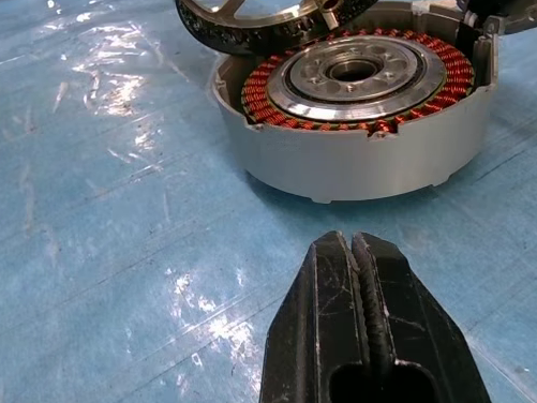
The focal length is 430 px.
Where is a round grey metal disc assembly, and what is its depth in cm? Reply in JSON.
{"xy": [392, 85], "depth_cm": 13.4}
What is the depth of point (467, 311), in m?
0.110
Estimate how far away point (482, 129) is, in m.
0.129
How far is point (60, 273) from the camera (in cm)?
14.0
